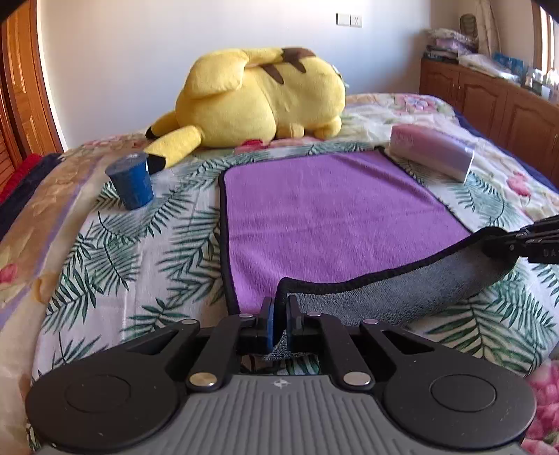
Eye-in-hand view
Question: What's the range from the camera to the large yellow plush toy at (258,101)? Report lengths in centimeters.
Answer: The large yellow plush toy at (258,101) sits about 47.5 cm away.

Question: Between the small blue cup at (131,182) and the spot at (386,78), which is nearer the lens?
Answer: That would be the small blue cup at (131,182).

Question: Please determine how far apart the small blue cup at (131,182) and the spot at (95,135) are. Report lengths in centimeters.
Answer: Roughly 149.0 cm.

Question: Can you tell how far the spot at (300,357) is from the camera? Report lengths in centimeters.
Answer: Roughly 17.0 cm from the viewpoint.

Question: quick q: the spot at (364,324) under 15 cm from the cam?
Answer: Yes

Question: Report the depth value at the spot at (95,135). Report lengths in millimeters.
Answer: It's roughly 1244 mm from the lens.

